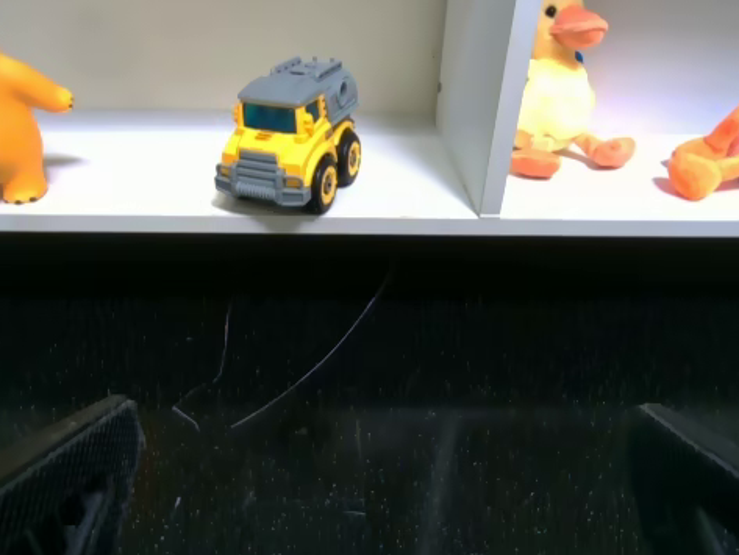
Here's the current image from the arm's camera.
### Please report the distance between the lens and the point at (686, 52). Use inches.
Roughly 15.7 in from the viewpoint.

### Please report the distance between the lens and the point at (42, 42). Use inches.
Roughly 16.2 in from the viewpoint.

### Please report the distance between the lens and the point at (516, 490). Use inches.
Roughly 10.0 in from the viewpoint.

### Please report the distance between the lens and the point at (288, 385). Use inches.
Roughly 12.1 in from the viewpoint.

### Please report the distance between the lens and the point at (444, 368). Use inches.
Roughly 12.8 in from the viewpoint.

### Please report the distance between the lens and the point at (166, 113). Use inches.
Roughly 17.2 in from the viewpoint.

